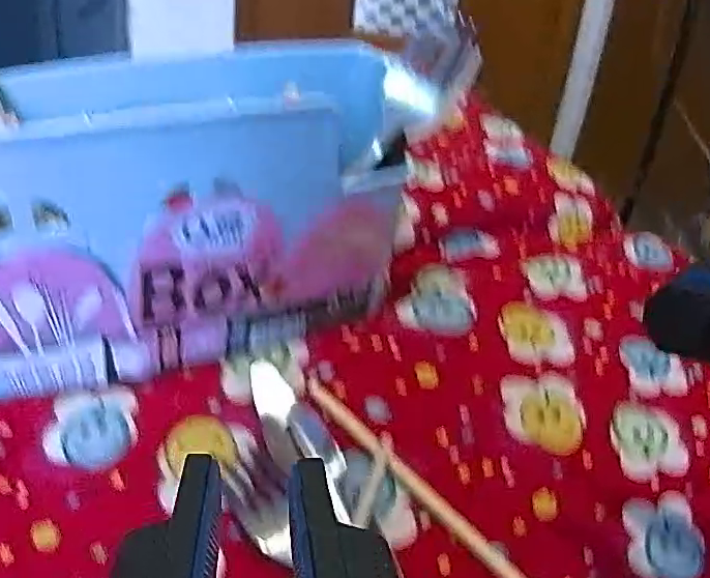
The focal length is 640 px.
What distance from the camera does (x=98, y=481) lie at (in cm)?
20.1

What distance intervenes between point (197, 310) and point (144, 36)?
1.562 m

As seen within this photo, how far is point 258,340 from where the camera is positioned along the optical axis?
26.5 cm

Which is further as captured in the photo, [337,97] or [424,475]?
[337,97]

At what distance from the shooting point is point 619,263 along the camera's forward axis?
1.149ft

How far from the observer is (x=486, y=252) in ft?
1.191

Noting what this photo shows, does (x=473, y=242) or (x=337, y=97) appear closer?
(x=337, y=97)

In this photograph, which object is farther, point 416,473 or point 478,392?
point 478,392

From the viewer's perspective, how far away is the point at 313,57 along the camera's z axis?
10.58 inches

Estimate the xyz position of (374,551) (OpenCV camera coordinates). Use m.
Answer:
(0.004, 0.039, 0.091)

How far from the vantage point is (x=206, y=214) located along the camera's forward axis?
214mm

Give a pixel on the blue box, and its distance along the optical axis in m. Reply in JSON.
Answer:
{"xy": [161, 243], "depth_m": 0.211}

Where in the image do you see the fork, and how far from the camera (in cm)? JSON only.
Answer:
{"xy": [439, 66], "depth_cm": 25.8}

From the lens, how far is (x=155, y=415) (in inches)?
8.92

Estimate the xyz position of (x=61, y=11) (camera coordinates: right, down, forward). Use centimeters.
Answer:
(-60.0, -59.7, 116.2)

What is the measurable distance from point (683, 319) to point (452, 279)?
199mm

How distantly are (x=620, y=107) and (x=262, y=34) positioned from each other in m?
0.891

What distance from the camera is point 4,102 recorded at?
0.212m

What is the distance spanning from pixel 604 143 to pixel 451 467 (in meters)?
1.398
